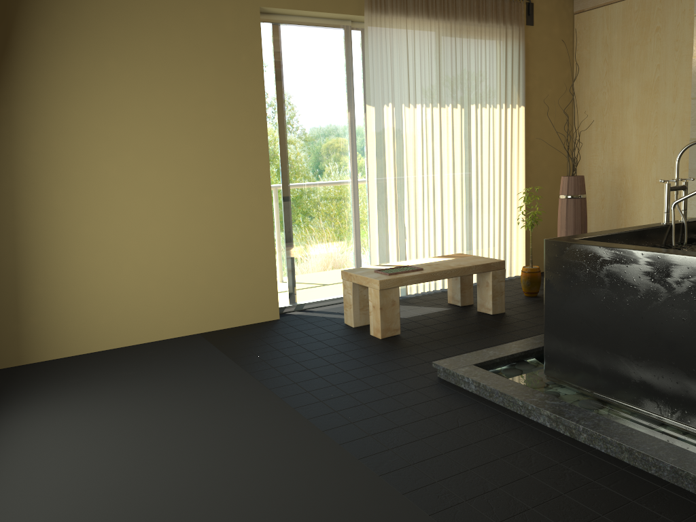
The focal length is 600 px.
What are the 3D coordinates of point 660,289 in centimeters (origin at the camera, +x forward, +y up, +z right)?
(249, -16, 129)

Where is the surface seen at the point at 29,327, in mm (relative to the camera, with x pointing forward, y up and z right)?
(3818, -478, -2017)

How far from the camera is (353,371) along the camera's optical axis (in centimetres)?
342

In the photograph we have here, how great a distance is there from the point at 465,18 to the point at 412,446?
3977mm

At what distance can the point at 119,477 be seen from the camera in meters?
2.35

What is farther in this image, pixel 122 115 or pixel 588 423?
pixel 122 115

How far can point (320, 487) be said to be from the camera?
221cm

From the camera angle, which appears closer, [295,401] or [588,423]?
[588,423]

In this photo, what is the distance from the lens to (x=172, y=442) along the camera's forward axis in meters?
2.64

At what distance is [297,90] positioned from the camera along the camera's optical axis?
15.5ft

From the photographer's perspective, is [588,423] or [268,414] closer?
[588,423]

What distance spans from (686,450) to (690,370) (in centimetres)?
37

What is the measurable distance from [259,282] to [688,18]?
409cm

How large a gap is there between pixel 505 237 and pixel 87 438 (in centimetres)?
411

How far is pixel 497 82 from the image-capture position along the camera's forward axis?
545cm

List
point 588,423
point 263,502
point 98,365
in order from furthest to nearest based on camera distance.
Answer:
point 98,365 > point 588,423 > point 263,502

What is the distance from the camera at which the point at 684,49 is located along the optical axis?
5.00m

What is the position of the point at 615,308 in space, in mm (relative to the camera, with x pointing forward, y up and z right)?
(2689, -255, 1193)

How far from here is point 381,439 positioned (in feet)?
8.42

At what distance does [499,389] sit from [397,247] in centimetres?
237

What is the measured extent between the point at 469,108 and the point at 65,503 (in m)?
4.35

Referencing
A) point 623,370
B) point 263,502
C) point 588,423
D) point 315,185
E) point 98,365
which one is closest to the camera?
point 263,502

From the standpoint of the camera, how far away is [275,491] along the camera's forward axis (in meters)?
2.20
